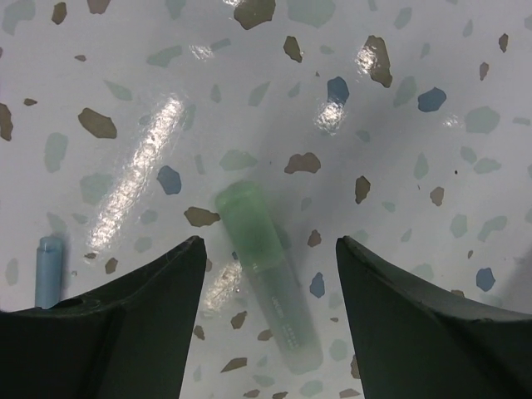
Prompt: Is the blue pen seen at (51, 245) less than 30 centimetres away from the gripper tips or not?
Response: yes

